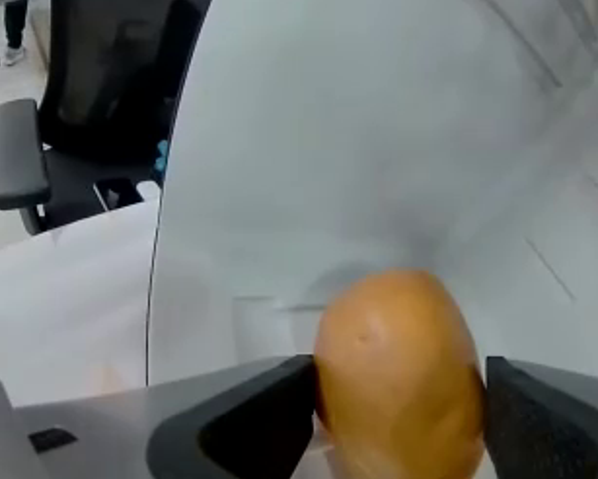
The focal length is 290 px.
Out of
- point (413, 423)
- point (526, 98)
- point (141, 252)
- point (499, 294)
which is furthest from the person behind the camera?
point (141, 252)

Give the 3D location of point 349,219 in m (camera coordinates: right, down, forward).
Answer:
(0.030, -0.012, 0.176)

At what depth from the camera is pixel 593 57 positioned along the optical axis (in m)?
0.098

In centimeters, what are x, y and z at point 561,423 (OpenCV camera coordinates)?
(5.7, 4.7, 4.6)

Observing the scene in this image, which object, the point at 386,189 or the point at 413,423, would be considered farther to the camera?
the point at 386,189

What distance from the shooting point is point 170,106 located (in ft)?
2.368

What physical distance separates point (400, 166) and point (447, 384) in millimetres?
113

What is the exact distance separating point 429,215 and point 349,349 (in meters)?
0.123

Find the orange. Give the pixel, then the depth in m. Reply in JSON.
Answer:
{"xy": [398, 386], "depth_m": 0.092}

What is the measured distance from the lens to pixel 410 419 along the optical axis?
0.089 meters

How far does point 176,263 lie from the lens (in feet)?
0.510

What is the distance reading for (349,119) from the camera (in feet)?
0.416

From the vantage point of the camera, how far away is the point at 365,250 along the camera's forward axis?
194mm

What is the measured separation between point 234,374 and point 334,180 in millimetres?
101

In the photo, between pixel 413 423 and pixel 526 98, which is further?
pixel 526 98

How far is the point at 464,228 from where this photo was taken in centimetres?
19.2

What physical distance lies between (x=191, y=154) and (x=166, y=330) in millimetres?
77

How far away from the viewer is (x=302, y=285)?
0.173 meters
